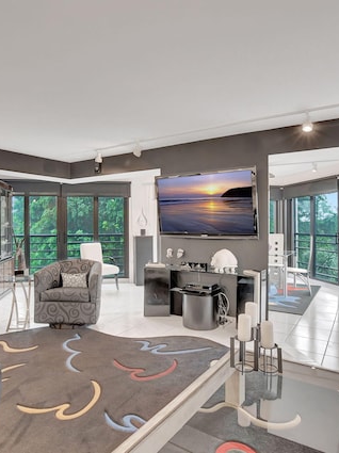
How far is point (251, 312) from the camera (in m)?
2.209
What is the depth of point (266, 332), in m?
2.082
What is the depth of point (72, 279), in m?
4.242
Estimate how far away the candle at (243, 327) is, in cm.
209.8
